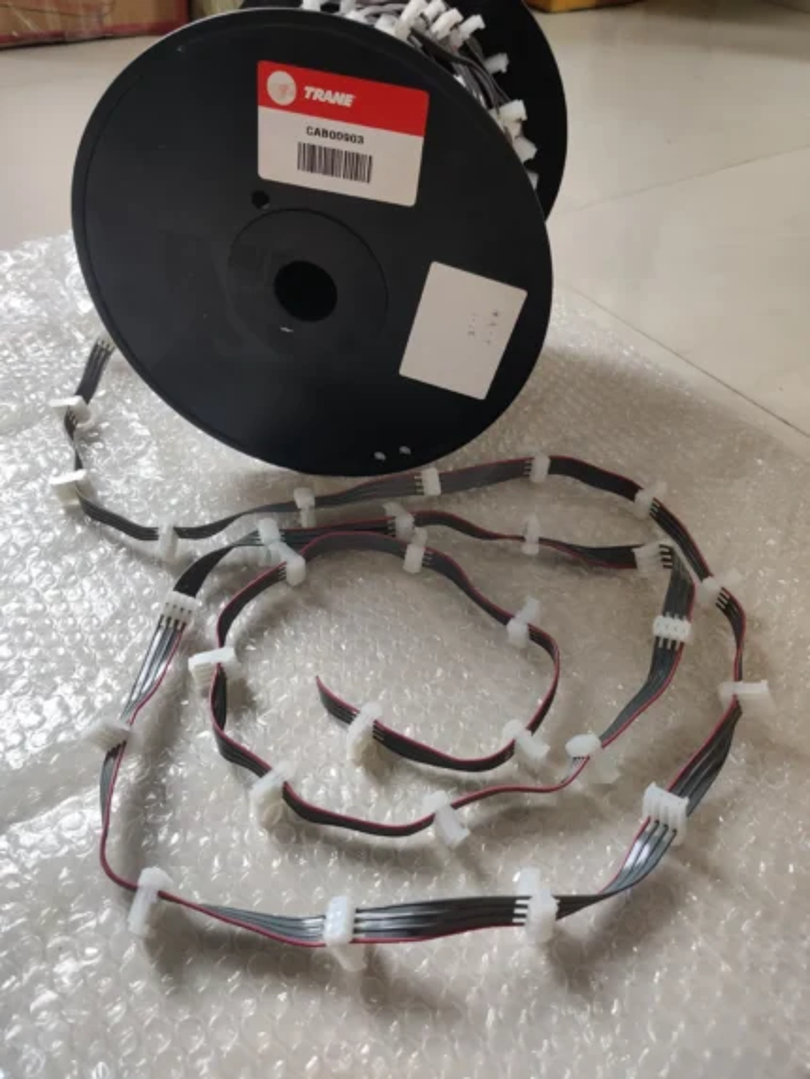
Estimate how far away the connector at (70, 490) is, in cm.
48.7
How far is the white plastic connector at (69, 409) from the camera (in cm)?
54.4
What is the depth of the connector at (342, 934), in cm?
30.4
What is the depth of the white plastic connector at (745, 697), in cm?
38.1
